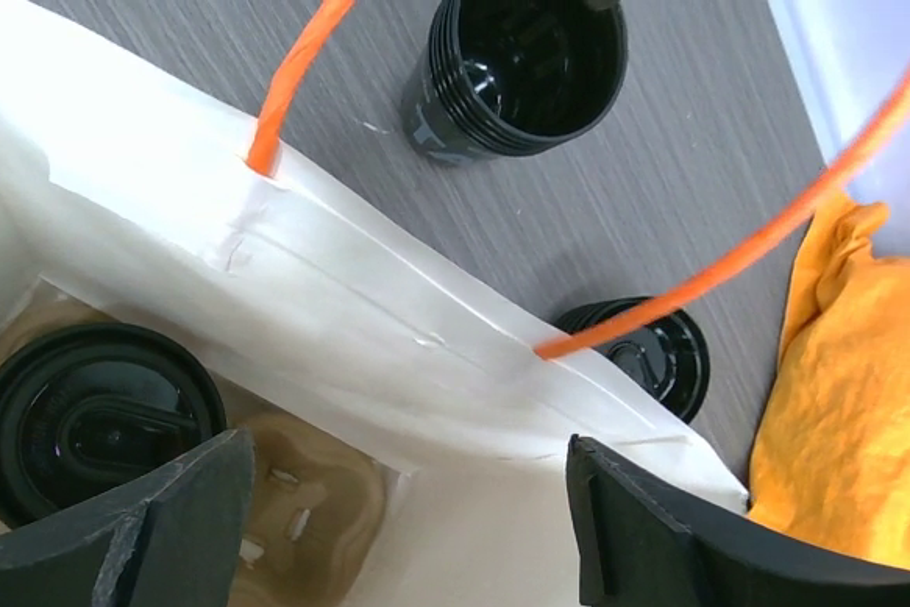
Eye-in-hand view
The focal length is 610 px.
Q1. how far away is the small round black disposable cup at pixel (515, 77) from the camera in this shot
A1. 34.4 centimeters

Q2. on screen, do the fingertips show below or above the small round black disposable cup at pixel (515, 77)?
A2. below

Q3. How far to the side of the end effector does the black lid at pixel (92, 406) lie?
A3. left 12.0 centimeters

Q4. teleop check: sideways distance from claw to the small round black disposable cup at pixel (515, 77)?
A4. right 5.6 centimeters

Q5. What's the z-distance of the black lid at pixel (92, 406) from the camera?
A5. 22.8 centimeters

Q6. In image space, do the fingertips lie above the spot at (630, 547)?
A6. yes

